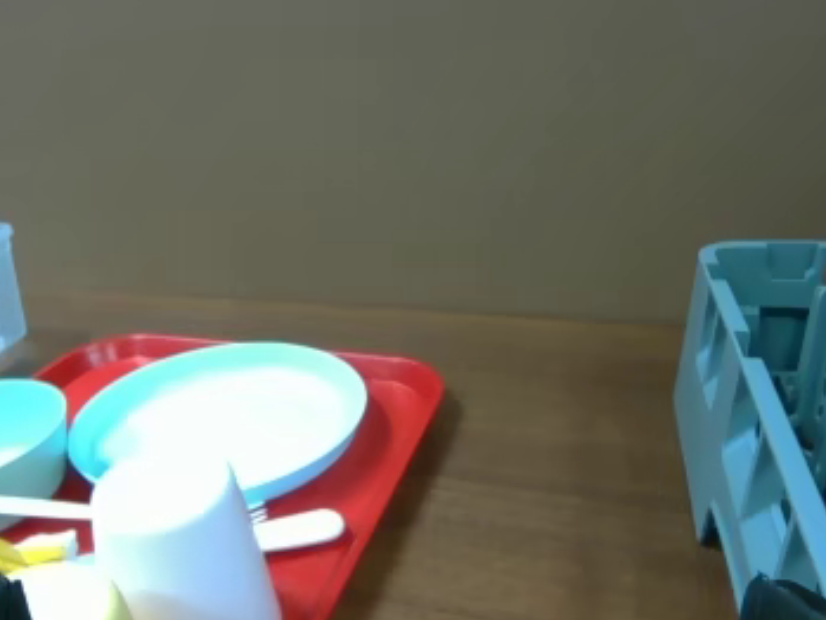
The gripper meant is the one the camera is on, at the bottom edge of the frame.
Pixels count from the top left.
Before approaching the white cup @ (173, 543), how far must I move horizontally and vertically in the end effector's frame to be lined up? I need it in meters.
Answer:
The alignment correction needed for the white cup @ (173, 543) in gripper coordinates is 0.081 m to the left and 0.121 m down.
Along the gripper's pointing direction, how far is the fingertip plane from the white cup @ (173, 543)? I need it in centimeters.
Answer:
About 15.7 cm along the axis.
